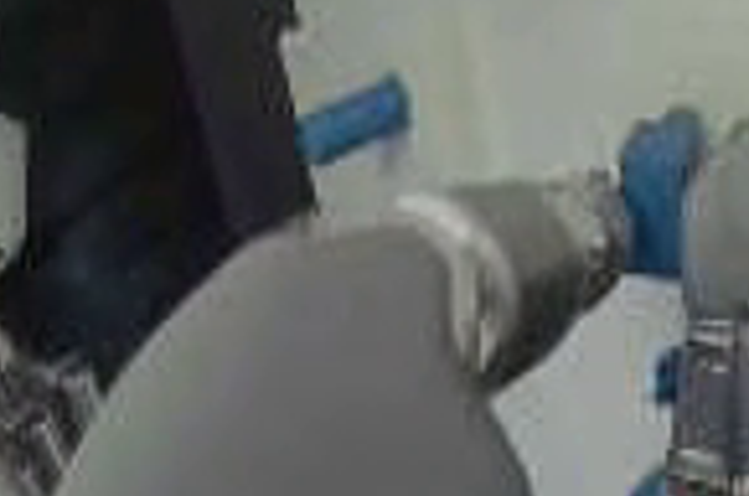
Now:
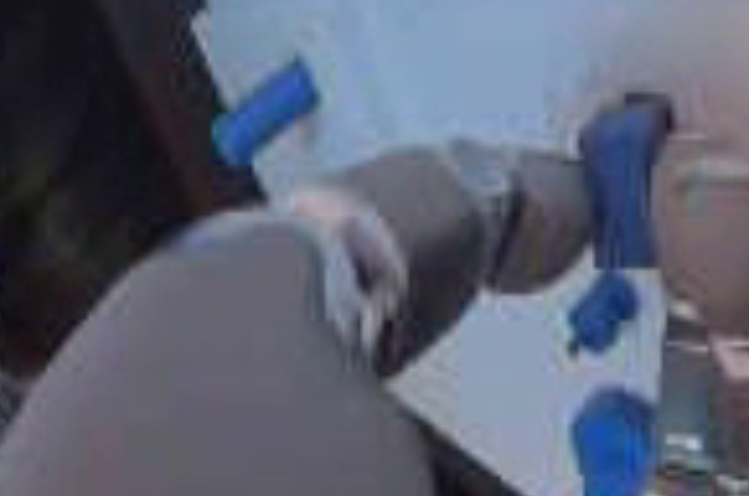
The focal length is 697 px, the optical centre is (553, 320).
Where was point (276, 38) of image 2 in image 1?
[372, 53]
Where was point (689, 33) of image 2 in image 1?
out of view
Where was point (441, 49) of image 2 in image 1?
[556, 76]
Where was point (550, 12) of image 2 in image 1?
[685, 41]
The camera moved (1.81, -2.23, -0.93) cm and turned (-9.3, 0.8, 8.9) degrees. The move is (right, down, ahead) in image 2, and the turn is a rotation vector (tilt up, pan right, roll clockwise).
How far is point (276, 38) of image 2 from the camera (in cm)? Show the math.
Same point in image 1: (372, 53)
Lens distortion: too large to triangulate
Estimated depth ≈ 24.8 cm
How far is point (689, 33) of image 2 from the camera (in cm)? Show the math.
Same point in image 1: out of view, so can't triangulate
Estimated depth ≈ 12.3 cm
